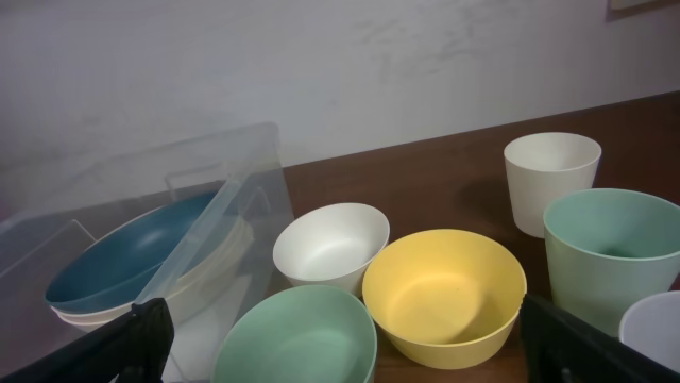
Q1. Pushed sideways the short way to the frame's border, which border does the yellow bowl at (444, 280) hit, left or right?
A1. right

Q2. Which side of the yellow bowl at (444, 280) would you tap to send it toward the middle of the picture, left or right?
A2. right

